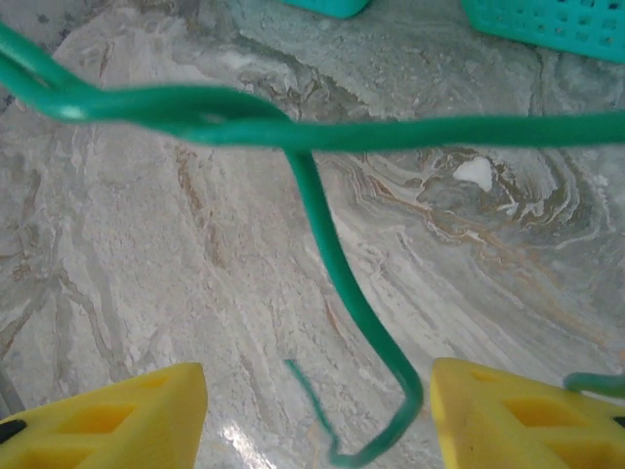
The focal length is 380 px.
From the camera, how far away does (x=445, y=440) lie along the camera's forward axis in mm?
86

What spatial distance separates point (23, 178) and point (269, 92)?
283 millimetres

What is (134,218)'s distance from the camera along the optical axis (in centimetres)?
30.0

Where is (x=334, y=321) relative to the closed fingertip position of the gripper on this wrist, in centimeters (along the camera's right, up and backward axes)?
(1.0, -1.2, -11.5)

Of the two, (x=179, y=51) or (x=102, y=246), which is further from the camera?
(x=179, y=51)

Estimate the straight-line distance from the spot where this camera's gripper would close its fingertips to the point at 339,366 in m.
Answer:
0.11

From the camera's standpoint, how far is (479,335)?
7.04 inches

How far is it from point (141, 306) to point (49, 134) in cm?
26.1

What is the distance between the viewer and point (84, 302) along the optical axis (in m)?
0.29

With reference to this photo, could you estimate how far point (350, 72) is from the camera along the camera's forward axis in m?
0.27

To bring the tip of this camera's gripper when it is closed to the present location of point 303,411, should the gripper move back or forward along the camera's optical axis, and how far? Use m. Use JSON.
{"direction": "forward", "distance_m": 0.103}

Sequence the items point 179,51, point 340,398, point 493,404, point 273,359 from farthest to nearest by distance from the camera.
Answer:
point 179,51 > point 273,359 > point 340,398 > point 493,404

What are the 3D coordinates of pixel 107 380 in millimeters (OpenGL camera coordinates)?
(-137, -97, -252)

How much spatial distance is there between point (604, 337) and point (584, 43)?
148 millimetres

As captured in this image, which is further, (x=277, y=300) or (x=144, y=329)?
(x=144, y=329)

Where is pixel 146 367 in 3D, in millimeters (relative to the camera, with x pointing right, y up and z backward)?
(-107, -85, -243)

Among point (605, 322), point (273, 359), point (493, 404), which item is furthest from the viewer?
point (273, 359)

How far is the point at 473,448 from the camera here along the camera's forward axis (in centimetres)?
7.2

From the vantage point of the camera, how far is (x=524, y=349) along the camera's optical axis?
17.0cm

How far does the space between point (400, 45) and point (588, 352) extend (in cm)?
21.5

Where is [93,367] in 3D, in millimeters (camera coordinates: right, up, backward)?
(-152, -91, -260)

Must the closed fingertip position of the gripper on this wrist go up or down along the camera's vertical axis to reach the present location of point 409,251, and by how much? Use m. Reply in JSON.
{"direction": "up", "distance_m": 0.026}

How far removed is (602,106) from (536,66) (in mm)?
43

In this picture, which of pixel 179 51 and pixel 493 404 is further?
pixel 179 51

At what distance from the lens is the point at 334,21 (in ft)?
0.97

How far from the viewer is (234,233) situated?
0.26m

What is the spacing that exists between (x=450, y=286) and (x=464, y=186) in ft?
0.19
